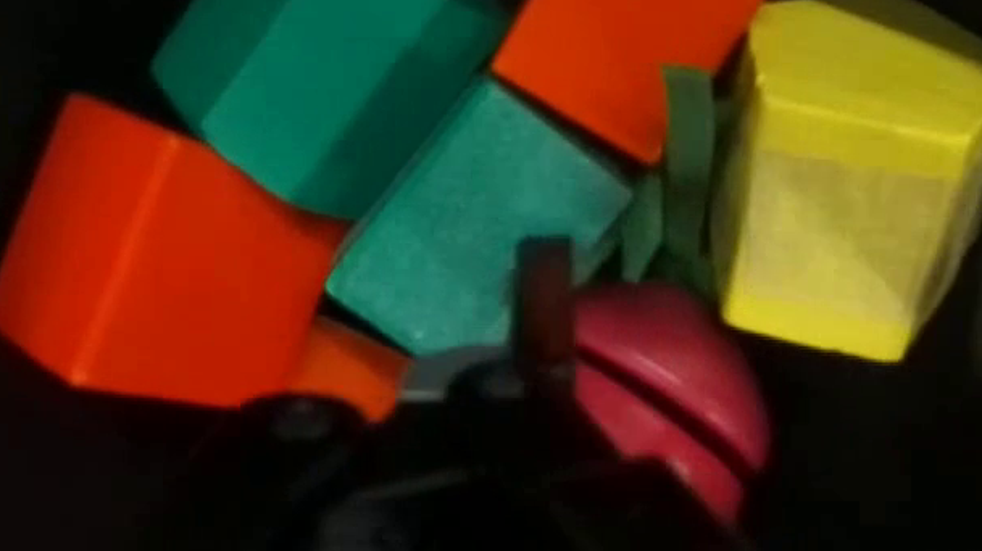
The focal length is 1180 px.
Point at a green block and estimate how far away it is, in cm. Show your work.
Position in the image: (479, 202)
Edge pixels: (394, 343), (567, 133)
Size in the image = √((567 − 394)² + (343 − 133)²) = 272 px
Physical size ≈ 3.9 cm
Depth = focal length × physical size / size in the image = 1180 × 3.9 / 272 = 16.9 cm
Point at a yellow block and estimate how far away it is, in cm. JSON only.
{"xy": [858, 174], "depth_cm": 15.0}
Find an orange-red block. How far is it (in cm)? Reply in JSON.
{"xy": [632, 5], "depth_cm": 15.9}
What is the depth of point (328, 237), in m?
0.178
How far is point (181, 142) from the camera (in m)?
0.158
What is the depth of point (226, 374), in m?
0.175
